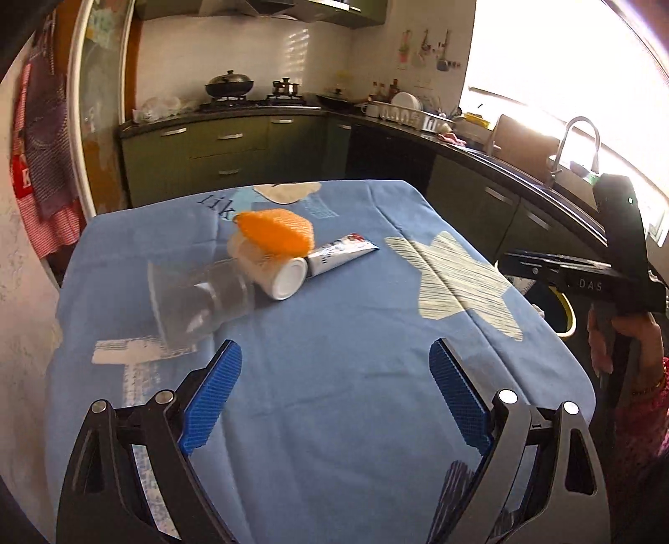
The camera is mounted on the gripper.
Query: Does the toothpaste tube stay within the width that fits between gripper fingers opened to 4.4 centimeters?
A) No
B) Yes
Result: B
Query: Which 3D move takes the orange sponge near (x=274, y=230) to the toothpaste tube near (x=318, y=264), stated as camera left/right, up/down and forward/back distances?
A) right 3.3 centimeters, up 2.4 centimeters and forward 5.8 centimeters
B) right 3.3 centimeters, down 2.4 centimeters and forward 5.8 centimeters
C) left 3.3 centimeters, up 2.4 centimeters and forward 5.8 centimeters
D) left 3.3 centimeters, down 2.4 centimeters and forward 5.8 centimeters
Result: B
